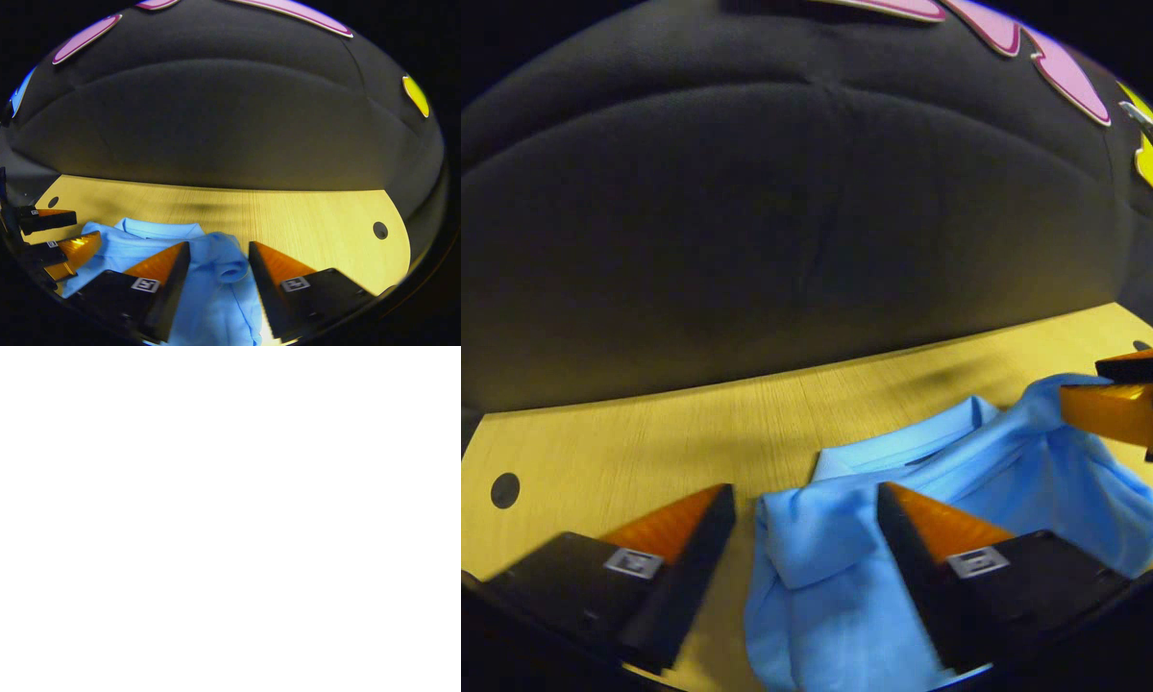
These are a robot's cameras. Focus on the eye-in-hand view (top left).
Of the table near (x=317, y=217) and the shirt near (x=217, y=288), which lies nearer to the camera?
shirt
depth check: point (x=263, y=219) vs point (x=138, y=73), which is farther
point (x=263, y=219)
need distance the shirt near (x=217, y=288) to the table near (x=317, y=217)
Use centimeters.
21.8
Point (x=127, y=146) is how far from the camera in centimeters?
18.3
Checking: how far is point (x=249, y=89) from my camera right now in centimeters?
12.6
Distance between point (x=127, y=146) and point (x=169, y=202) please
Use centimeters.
13.9
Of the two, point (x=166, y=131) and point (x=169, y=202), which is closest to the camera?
point (x=166, y=131)
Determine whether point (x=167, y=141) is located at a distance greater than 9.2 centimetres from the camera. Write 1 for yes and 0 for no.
1
